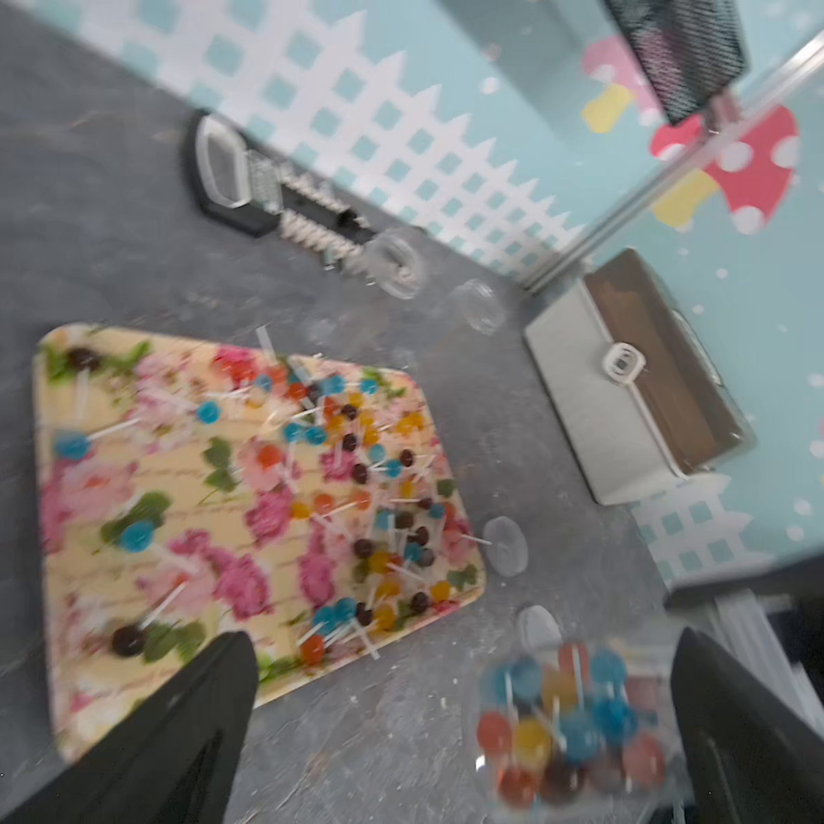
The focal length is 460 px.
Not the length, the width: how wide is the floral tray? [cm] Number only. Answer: 29.2
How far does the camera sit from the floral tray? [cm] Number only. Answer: 27.2
